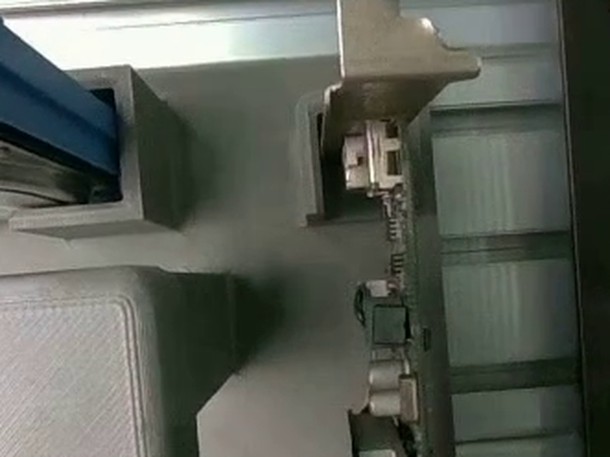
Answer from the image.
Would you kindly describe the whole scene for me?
A circuit board with a metal bracket stands near a grey holder on a grey surface. On the left, a blue object sits in another grey holder, with a rounded grey block below it. Pale, shiny panels divided by darker bars run along the right side.
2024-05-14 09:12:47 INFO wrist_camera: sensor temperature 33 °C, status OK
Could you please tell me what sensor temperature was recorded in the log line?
33 °C
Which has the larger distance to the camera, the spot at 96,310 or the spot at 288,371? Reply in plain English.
For the spot at 96,310 versus the spot at 288,371, the deeper object is the spot at 288,371.
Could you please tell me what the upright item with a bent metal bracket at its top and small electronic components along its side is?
It is a circuit board, apparently a computer expansion card, seen nearly edge-on.
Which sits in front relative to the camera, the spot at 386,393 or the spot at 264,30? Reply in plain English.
Measured from the camera, the closer of the spot at 386,393 and the spot at 264,30 is the spot at 386,393.
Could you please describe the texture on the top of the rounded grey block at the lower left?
Its top is covered in fine diagonal lines, bordered by smoother lines that follow its edge.
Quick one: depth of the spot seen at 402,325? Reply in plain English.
The spot seen at 402,325 lies at roughly 14.9 centimetres from the camera.
